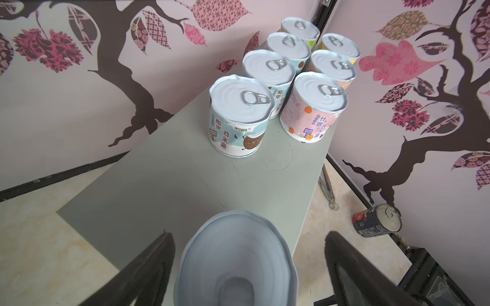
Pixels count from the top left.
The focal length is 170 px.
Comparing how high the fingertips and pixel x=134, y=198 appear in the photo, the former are lower.
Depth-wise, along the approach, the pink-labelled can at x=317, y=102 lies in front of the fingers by 0.15 m.
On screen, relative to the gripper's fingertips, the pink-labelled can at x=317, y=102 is higher.
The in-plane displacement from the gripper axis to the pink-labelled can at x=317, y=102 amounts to 0.09 m to the right and 0.04 m up.
